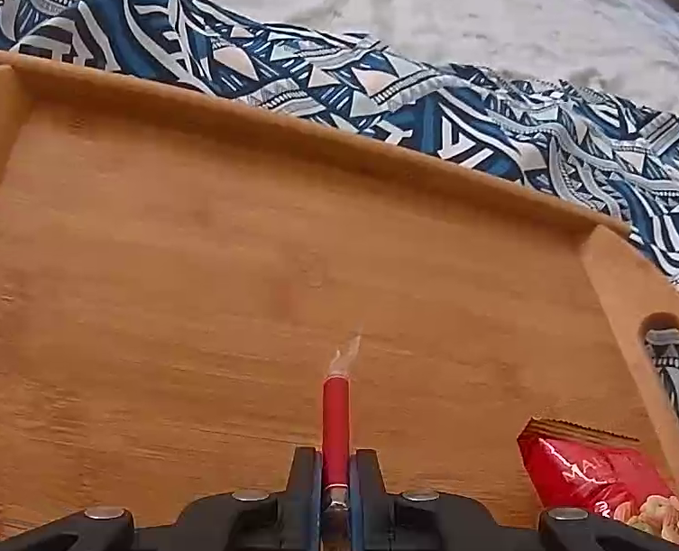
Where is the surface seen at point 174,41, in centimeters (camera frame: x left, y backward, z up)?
(9.0, -34.8, 12.9)

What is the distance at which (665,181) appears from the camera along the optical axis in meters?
0.507

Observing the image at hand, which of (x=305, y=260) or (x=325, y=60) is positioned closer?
(x=305, y=260)

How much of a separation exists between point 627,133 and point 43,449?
1.759ft

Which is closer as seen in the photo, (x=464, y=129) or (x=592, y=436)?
(x=592, y=436)

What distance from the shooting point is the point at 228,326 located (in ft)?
0.770

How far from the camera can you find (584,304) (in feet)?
1.100

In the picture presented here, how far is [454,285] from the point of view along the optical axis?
0.987 feet

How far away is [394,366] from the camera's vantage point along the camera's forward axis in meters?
0.251

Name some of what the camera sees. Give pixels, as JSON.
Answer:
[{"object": "thin red packet", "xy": [337, 424]}]

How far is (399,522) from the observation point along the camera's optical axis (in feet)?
0.330

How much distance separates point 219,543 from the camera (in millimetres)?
84

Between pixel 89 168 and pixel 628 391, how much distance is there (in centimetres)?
26.4

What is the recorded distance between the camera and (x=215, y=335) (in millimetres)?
229

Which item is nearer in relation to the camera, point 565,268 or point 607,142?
point 565,268

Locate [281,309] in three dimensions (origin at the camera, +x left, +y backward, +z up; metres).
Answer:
(0.021, -0.250, -0.013)

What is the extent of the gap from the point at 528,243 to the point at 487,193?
3.5 cm

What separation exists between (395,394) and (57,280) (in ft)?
0.417
